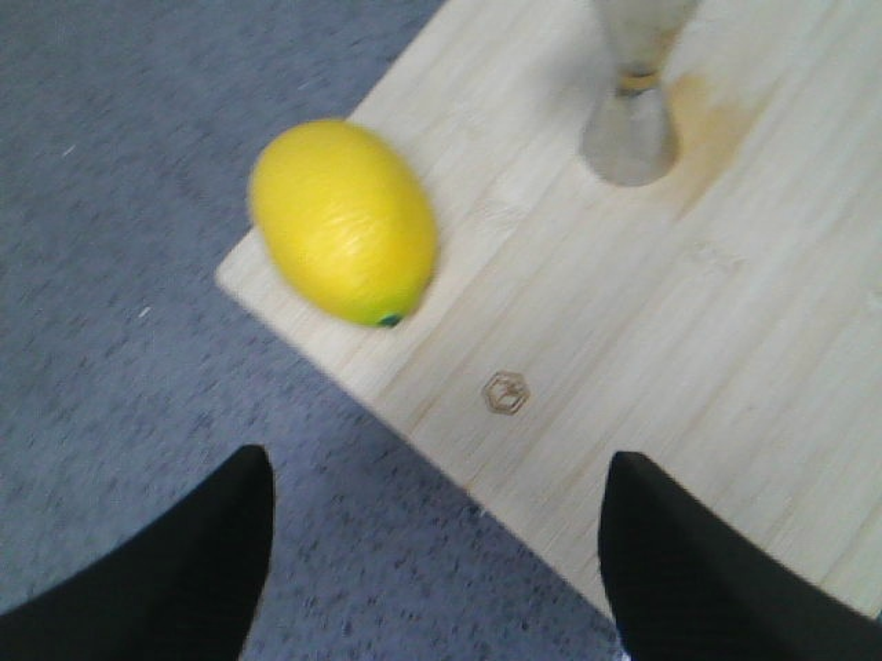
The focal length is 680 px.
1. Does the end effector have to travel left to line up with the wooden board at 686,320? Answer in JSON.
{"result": false}
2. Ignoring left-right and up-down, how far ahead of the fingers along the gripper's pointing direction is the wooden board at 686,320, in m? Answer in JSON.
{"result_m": 0.146}
